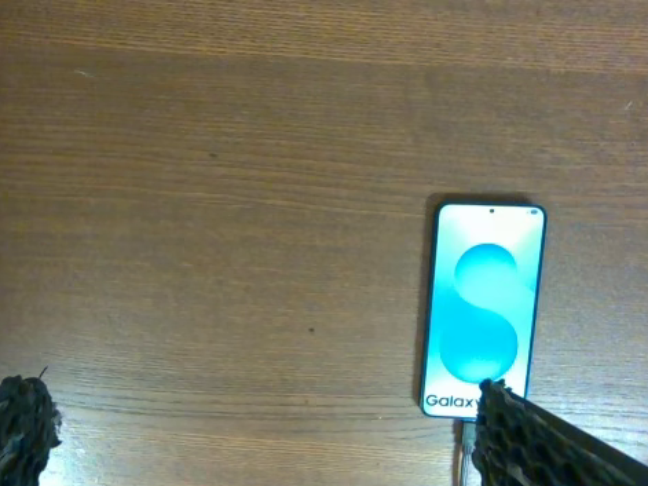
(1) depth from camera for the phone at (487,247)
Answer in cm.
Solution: Around 31.4 cm
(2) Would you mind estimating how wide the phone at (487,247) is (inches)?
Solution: Around 3.0 in
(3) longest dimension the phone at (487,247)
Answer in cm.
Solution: Around 15.7 cm
